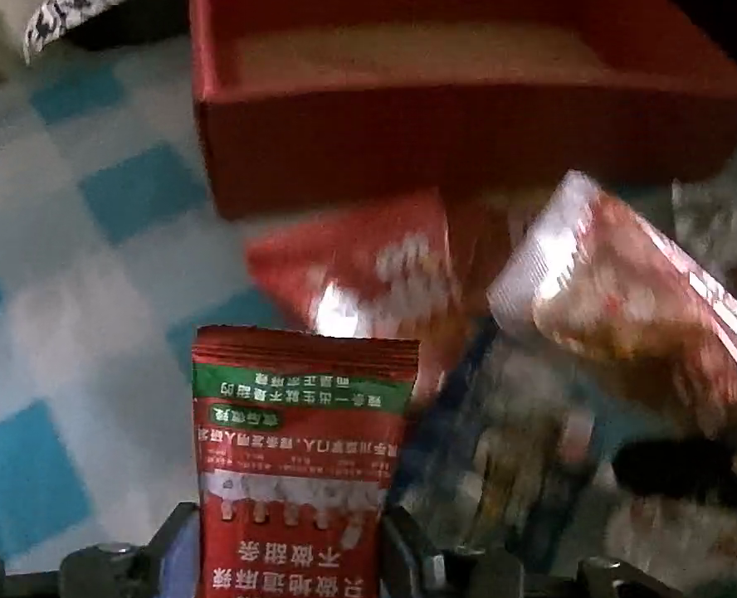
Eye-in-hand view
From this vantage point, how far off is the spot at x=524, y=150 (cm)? Roughly 27.5 centimetres from the viewpoint.
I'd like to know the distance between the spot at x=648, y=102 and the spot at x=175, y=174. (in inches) Roughly 9.1 inches.
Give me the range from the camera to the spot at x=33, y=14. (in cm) The spot at x=33, y=14 sits about 26.3 centimetres away.
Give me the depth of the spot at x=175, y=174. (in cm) 29.2 centimetres.
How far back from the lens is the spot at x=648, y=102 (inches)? The depth is 10.3 inches.
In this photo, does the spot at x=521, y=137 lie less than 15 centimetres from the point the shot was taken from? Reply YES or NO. NO
